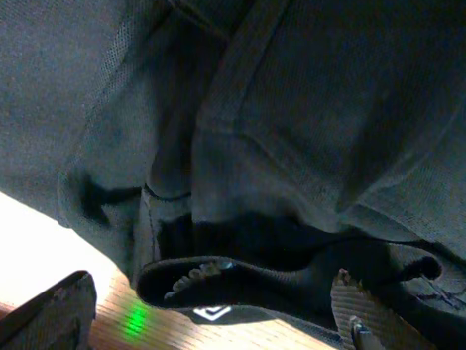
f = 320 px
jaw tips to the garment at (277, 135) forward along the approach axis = 3.3 cm
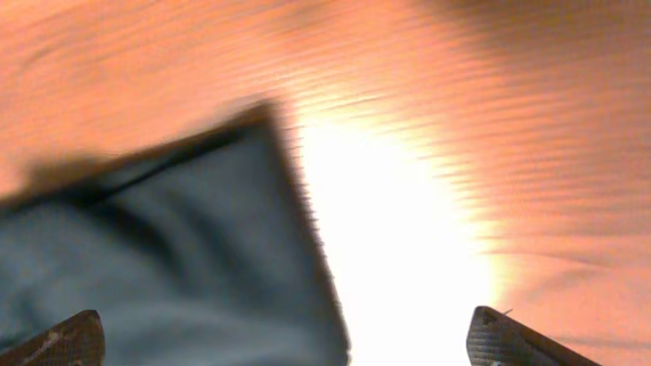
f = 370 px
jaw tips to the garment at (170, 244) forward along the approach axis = 11.2 cm
